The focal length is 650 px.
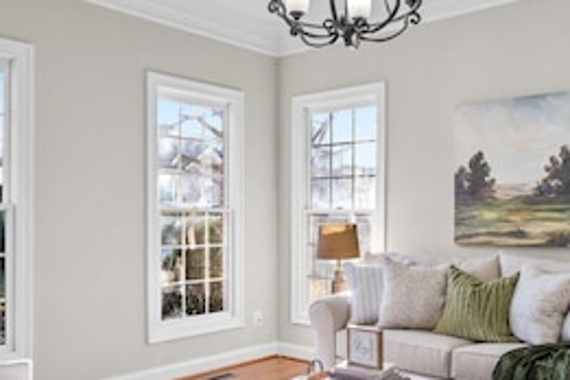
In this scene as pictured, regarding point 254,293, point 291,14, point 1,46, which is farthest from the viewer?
point 254,293

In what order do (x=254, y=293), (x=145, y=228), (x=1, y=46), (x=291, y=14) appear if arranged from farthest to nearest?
(x=254, y=293) → (x=145, y=228) → (x=1, y=46) → (x=291, y=14)

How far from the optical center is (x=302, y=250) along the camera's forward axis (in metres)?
5.50

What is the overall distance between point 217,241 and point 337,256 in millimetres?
1095

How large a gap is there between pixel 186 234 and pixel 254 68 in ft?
5.00

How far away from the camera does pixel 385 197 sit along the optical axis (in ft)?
16.3

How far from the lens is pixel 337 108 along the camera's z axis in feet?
17.6

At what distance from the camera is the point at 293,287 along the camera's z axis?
5.50 m

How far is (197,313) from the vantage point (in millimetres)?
5052

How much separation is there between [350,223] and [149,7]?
7.07 feet

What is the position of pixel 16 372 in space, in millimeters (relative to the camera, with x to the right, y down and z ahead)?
(-1214, 828, 2912)

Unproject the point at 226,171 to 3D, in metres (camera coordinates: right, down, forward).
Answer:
(-0.48, -0.14, 5.32)

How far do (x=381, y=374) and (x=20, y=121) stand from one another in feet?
8.68

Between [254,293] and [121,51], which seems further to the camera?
[254,293]

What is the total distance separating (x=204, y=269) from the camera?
513 centimetres

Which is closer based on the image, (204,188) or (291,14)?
(291,14)

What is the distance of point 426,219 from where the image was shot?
473 cm

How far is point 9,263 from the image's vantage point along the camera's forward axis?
3.92m

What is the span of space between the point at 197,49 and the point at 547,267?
2.96m

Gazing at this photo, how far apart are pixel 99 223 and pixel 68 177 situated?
372mm

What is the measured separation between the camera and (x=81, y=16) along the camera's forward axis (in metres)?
4.33

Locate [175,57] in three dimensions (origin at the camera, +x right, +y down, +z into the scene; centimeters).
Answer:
(-81, -97, 488)
